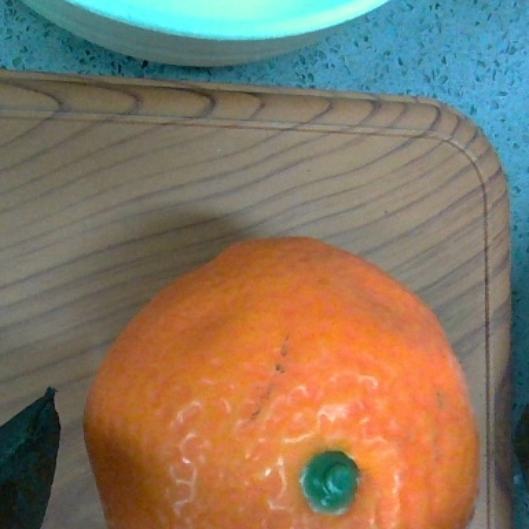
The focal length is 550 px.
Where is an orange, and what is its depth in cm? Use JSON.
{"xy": [274, 396], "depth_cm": 7.5}
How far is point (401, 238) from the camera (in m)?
0.16
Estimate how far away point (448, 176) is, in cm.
16.1
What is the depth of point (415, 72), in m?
0.17
